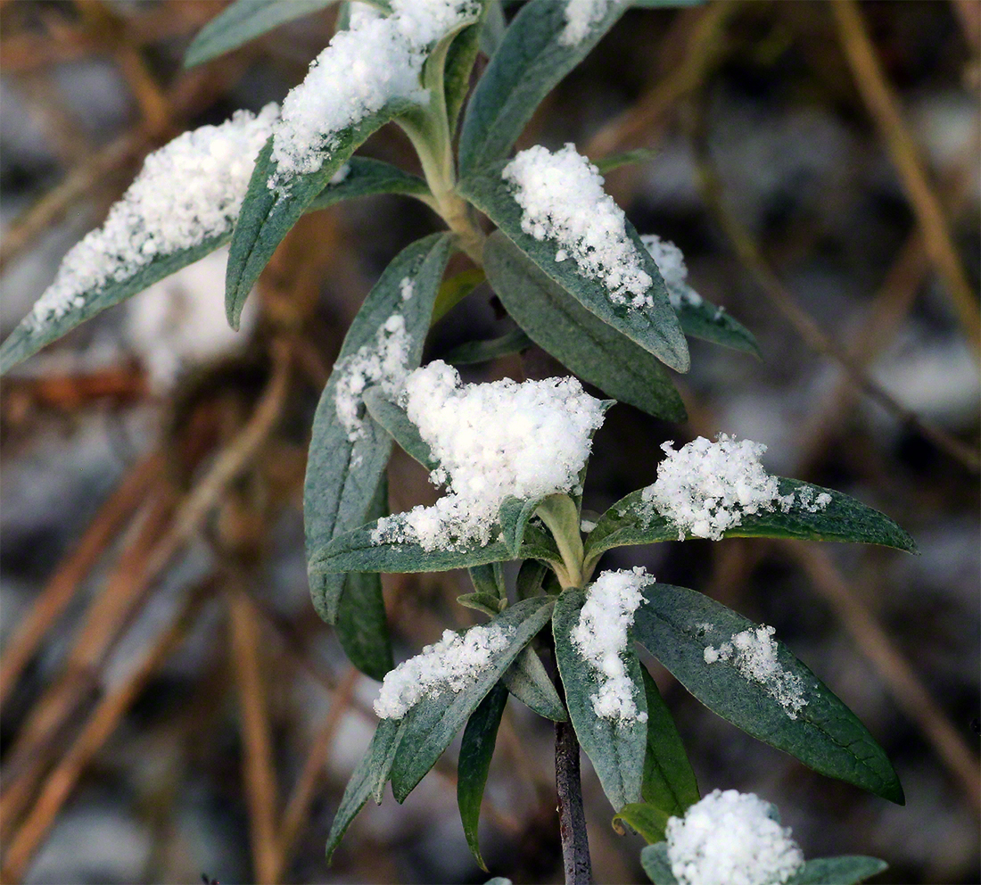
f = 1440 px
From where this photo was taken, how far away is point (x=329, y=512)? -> 0.211 m
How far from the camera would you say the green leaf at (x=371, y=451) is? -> 0.213 m
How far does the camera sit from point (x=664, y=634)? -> 0.196 m
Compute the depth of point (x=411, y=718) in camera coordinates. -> 0.193 m
